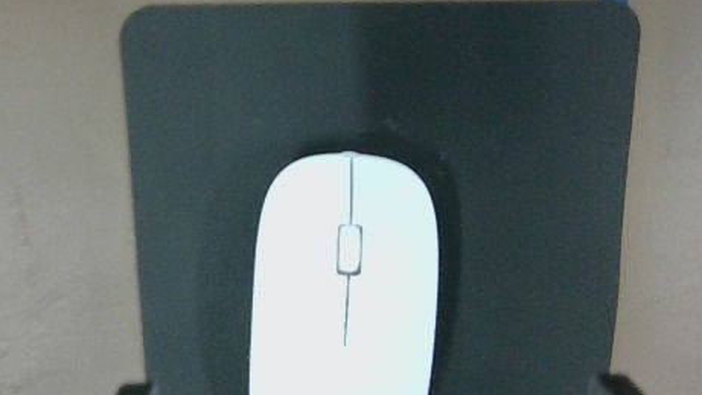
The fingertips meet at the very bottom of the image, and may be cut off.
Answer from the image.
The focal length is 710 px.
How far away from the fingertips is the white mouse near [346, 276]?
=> about 5.8 centimetres
